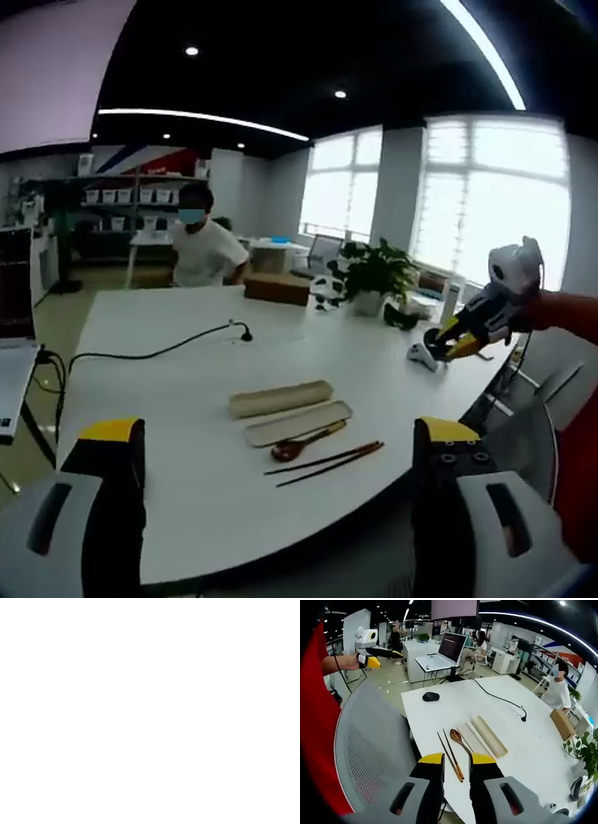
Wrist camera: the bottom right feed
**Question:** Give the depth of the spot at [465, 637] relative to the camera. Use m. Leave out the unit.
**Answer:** 0.609

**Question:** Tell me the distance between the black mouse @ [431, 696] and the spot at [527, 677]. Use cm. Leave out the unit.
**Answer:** 546.4

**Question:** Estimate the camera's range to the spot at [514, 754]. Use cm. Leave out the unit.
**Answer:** 37.9

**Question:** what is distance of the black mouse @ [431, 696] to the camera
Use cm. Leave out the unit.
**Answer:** 59.0

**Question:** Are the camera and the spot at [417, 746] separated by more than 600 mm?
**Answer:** nope

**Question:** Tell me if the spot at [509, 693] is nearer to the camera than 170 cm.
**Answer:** yep

